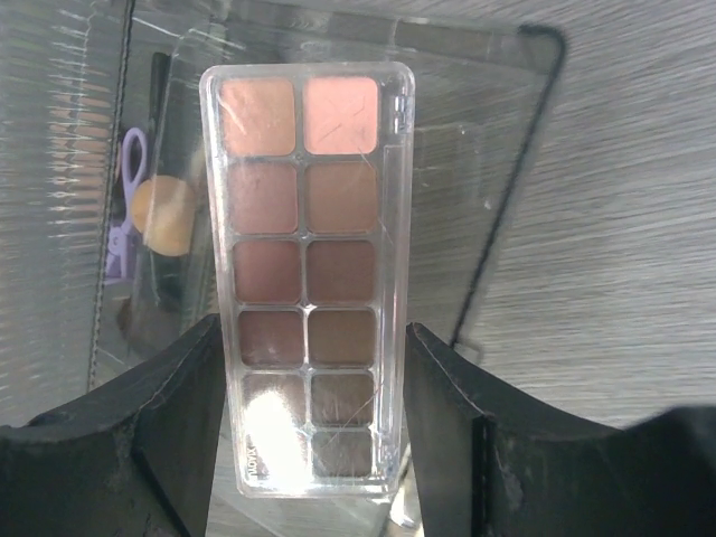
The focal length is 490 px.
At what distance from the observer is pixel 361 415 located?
14.1 cm

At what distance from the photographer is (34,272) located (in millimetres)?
151

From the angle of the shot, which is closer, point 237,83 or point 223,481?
point 237,83

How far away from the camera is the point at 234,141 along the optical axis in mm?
121

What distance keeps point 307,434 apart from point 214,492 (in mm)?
228

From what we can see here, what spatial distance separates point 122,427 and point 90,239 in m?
0.125

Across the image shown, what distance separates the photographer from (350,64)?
118 millimetres

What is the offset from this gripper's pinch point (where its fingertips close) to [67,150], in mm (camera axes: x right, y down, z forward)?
(-82, -59, 3)

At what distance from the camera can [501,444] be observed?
0.068 m

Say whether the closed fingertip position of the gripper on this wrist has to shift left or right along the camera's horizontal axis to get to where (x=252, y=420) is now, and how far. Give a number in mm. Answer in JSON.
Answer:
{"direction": "left", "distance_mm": 18}

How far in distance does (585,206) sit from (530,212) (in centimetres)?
2.2

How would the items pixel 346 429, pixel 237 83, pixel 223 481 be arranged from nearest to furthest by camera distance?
pixel 237 83, pixel 346 429, pixel 223 481

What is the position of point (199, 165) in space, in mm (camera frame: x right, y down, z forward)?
(-95, -62, 284)

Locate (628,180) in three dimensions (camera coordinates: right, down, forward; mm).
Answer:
(113, -37, 209)

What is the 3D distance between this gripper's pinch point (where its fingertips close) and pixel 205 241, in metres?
0.166

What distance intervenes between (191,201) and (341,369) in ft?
0.629

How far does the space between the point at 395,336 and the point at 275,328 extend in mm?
34

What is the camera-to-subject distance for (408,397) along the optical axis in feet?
0.440

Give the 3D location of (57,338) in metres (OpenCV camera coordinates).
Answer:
(-0.108, 0.025, 0.166)

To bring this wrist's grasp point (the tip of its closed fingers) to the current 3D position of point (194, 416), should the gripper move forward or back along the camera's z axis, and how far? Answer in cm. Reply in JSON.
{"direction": "back", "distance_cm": 4.7}

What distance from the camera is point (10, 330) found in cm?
14.8

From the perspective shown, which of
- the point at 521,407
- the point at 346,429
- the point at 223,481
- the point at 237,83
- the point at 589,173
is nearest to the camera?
the point at 521,407

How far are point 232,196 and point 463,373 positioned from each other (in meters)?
0.072

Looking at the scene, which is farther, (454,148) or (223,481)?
(223,481)

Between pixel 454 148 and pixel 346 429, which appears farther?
pixel 454 148

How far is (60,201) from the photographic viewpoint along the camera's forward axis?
0.507 feet

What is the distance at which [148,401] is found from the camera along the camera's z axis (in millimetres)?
81
